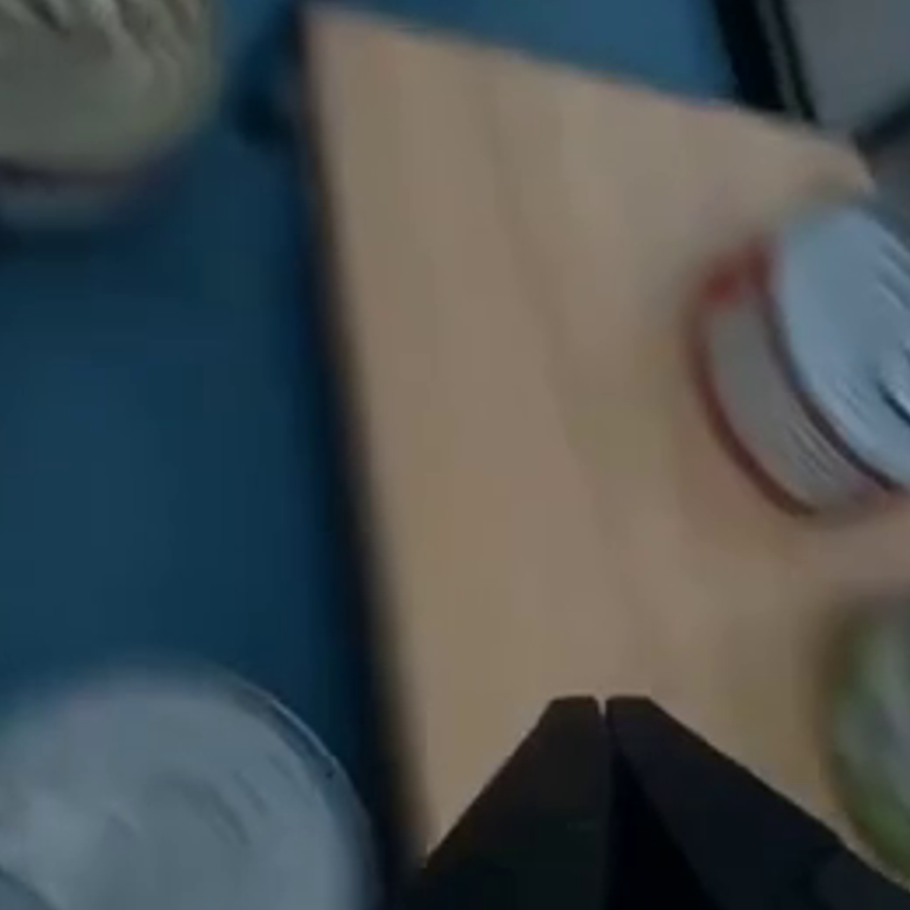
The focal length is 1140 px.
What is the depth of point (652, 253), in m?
0.304
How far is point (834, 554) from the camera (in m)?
0.310
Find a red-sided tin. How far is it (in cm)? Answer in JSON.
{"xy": [827, 316], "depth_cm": 28.6}
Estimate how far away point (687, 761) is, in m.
0.088
